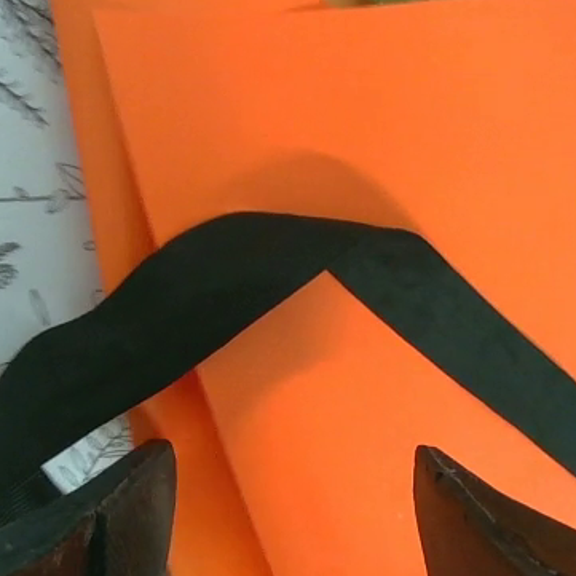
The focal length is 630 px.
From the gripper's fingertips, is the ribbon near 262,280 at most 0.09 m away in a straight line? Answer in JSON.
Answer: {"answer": true}
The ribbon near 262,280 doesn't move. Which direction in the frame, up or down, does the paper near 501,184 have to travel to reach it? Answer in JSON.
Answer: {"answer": "down"}
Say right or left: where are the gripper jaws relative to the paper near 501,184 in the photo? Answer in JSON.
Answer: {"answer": "left"}
